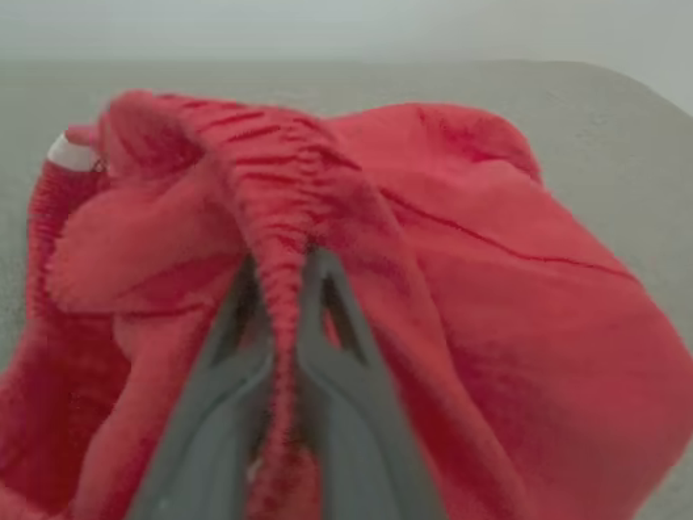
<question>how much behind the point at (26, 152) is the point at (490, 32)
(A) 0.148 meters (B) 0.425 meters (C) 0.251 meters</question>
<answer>(B)</answer>
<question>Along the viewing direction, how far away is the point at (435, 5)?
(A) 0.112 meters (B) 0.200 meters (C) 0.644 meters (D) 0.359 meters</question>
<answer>(C)</answer>
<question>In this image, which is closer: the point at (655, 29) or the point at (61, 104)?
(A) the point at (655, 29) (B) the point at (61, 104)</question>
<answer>(B)</answer>
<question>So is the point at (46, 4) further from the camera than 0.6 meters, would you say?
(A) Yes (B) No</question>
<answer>(B)</answer>
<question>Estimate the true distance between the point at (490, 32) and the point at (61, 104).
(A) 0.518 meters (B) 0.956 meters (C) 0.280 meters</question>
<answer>(A)</answer>
